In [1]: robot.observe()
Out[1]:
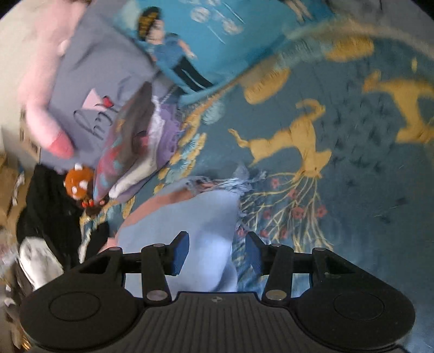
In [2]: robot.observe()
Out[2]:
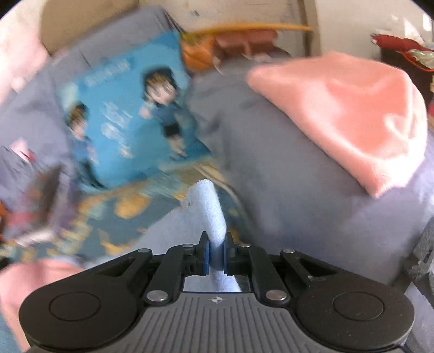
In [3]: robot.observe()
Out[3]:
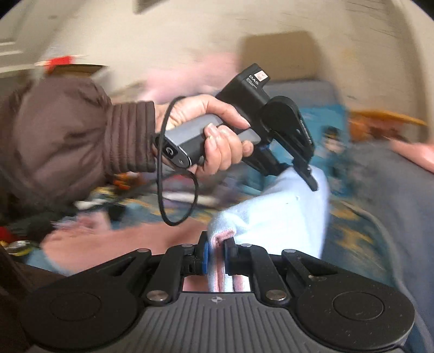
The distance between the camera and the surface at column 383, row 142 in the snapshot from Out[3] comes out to 44 cm.
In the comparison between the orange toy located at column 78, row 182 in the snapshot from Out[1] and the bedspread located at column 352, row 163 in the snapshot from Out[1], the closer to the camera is the bedspread.
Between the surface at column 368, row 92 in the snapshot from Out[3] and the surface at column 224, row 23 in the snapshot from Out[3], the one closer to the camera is the surface at column 368, row 92 in the snapshot from Out[3].
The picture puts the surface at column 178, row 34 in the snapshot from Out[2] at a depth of 42 cm.
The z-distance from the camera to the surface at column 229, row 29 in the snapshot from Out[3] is 84 cm.
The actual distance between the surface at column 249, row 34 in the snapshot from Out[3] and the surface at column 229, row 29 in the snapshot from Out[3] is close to 16 cm.
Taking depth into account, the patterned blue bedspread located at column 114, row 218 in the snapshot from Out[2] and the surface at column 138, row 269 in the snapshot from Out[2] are 40 cm apart.
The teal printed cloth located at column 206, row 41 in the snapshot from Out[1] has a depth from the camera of 30 cm.
